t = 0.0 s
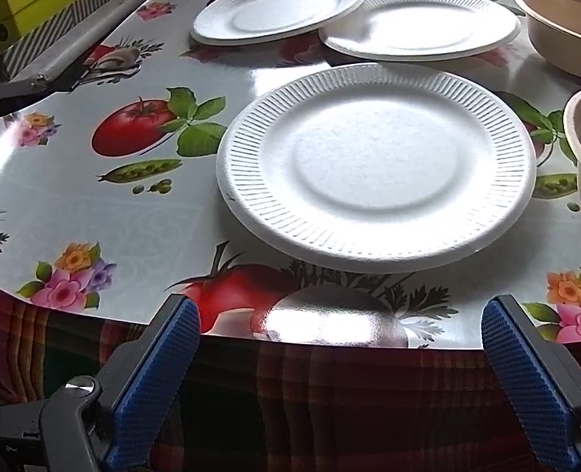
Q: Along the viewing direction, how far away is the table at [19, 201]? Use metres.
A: 0.241 metres
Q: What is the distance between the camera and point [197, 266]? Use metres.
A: 0.198 metres
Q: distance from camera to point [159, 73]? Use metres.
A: 0.336 metres
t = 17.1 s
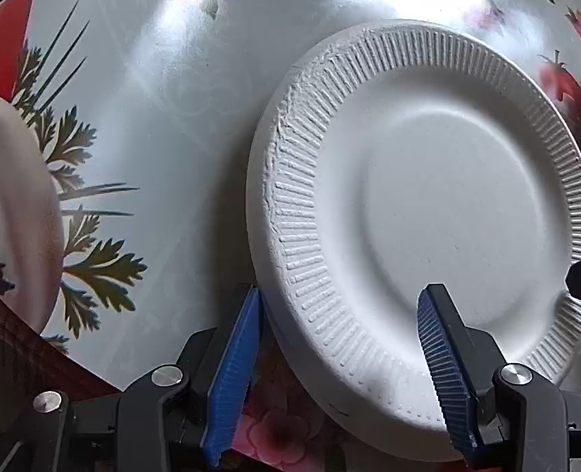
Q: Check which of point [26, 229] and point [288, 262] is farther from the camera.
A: Point [288, 262]
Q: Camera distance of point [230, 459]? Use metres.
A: 0.122 metres
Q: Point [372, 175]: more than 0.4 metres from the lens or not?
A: No
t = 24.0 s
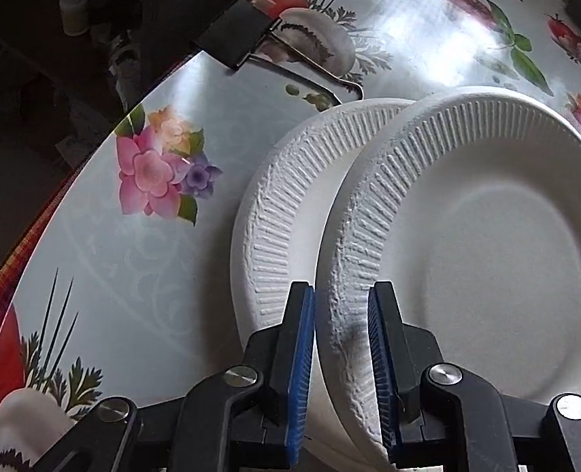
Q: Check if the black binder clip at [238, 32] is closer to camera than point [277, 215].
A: No
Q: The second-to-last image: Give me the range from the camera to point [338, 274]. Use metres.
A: 0.136 metres
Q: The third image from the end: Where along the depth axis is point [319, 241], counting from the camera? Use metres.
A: 0.184 metres
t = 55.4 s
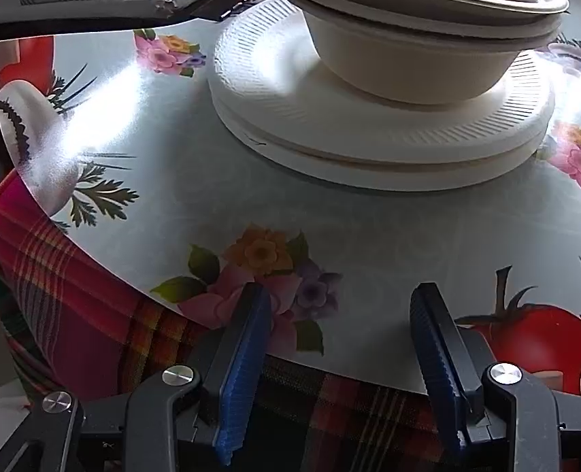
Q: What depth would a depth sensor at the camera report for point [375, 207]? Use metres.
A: 0.158 metres
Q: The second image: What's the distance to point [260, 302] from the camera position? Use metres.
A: 0.123 metres
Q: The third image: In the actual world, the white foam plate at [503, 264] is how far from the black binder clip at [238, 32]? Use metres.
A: 0.184 metres
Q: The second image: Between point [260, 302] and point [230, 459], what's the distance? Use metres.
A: 0.055 metres
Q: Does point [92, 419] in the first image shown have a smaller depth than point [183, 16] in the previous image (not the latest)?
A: Yes
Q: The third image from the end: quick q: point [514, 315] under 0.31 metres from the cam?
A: Yes
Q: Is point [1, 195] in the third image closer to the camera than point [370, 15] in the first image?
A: No
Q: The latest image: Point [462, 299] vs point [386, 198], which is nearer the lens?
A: Point [462, 299]
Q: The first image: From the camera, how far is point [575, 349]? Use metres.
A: 0.134 metres
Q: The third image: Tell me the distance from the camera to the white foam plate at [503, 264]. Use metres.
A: 0.159 metres
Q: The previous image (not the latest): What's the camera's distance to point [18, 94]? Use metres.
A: 0.708 metres
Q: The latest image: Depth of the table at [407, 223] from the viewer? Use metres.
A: 0.152 metres
